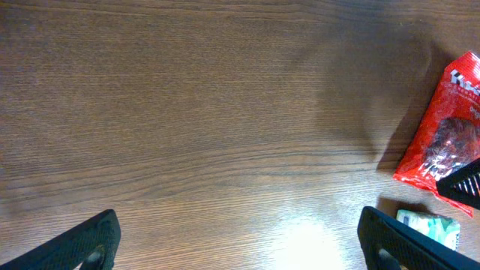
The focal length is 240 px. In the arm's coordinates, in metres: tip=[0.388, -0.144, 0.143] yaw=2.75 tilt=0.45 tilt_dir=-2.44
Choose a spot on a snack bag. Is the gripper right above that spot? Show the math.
Snack bag: at (444, 148)
Where the gripper would land: (205, 160)
Offset right in the picture ≈ 0.264 m
Offset up in the picture ≈ 0.011 m
Picture right, in the arm's axes = (cos(yaw), sin(yaw)) = (cos(2.75), sin(2.75)) = (-0.924, 0.382)
Picture up, in the arm's axes = (-sin(yaw), cos(yaw)) = (-0.382, -0.924)
Move = offset right × picture right + offset up × picture up = 0.264 × (-0.924, 0.382) + 0.011 × (-0.382, -0.924) = (-0.248, 0.091) m
Target = tip + move = (0.388, -0.144) + (-0.248, 0.091) = (0.140, -0.053) m
Length of the move = √((-0.248)² + 0.091²) = 0.264 m
Lined up (within 0.02 m)? 0.264 ≥ 0.02, so no
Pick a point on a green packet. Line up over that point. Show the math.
Green packet: at (439, 227)
Where the gripper would land: (205, 160)
Offset right in the picture ≈ 0.268 m
Offset up in the picture ≈ -0.082 m
Picture right, in the arm's axes = (cos(yaw), sin(yaw)) = (cos(2.75), sin(2.75)) = (-0.924, 0.382)
Picture up, in the arm's axes = (-sin(yaw), cos(yaw)) = (-0.382, -0.924)
Move = offset right × picture right + offset up × picture up = 0.268 × (-0.924, 0.382) + (-0.082) × (-0.382, -0.924) = (-0.216, 0.178) m
Target = tip + move = (0.388, -0.144) + (-0.216, 0.178) = (0.172, 0.034) m
Length of the move = √((-0.216)² + 0.178²) = 0.280 m
Already lined up (within 0.02 m)? 0.280 ≥ 0.02, so no
